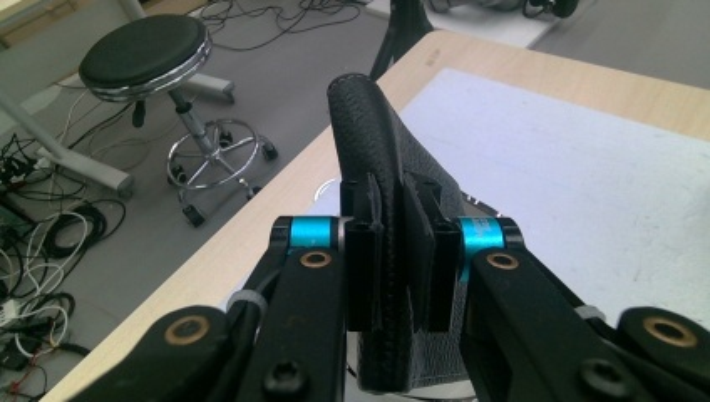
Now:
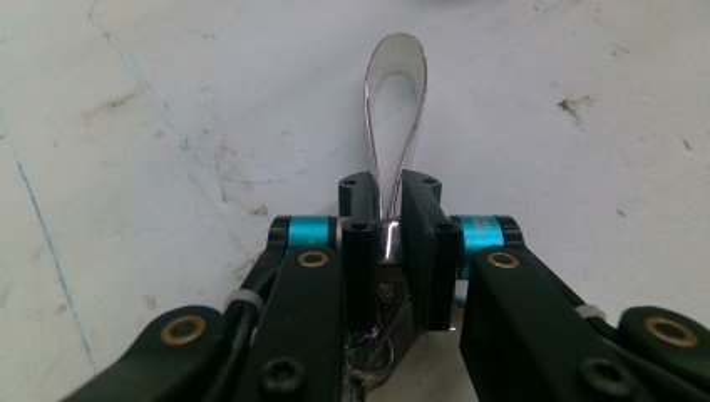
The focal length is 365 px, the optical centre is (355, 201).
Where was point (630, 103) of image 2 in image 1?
out of view
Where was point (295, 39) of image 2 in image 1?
out of view
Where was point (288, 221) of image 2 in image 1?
on the gripper
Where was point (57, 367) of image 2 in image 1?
out of view
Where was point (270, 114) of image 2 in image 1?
out of view
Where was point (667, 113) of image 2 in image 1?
out of view
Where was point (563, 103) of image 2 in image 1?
out of view
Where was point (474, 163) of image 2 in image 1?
out of view
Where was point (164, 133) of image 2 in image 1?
out of view
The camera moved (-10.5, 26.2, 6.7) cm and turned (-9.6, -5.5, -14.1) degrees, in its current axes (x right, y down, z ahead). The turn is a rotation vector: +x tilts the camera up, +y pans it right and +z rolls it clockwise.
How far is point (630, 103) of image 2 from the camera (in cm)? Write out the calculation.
Same point in image 1: out of view, so can't triangulate
Estimated depth ~ 13.0 cm
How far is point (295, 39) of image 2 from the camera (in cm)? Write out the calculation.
Same point in image 1: out of view, so can't triangulate
Estimated depth ~ 16.1 cm
